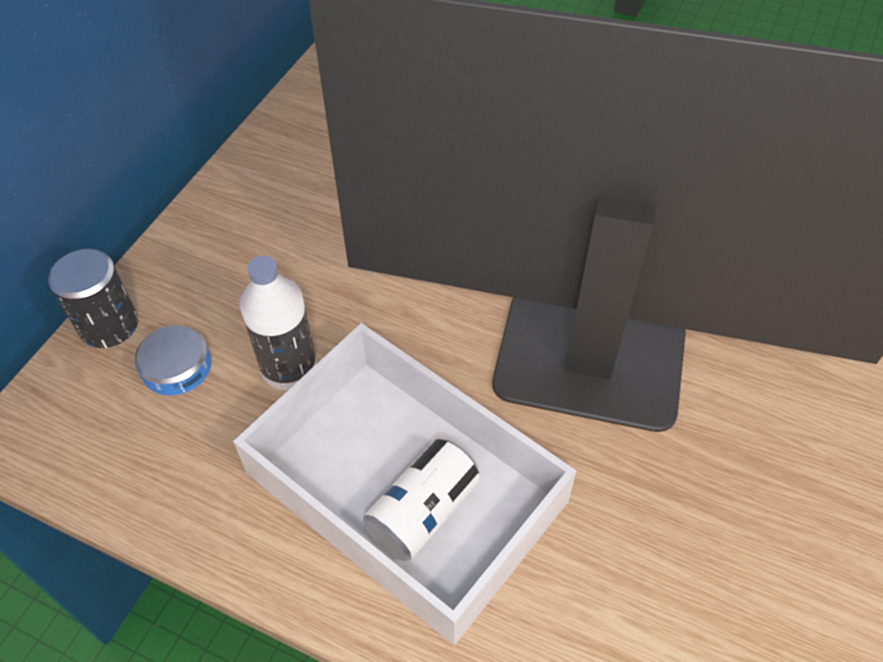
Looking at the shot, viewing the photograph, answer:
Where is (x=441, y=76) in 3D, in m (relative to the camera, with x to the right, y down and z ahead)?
(0.000, -0.226, 0.770)

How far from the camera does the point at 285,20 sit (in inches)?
56.51

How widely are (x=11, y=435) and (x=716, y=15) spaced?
2473mm

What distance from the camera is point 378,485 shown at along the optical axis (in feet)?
3.161

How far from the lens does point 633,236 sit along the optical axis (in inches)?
32.85

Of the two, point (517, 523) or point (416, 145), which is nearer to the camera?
point (416, 145)

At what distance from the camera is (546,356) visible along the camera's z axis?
1.055m

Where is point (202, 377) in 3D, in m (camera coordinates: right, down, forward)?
(-0.286, 0.056, 1.040)

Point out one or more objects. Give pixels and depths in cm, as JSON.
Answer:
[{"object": "can", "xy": [173, 359], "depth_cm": 102.6}]

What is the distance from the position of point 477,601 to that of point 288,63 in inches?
39.98

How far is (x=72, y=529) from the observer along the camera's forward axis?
0.940m

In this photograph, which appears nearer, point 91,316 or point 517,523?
point 517,523

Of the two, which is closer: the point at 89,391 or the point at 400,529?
the point at 400,529

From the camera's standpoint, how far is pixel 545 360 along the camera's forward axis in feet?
3.448

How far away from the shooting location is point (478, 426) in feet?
3.150

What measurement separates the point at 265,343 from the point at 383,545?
25.6 centimetres

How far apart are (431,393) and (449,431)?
0.052m

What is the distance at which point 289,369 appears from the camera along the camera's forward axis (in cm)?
100.6
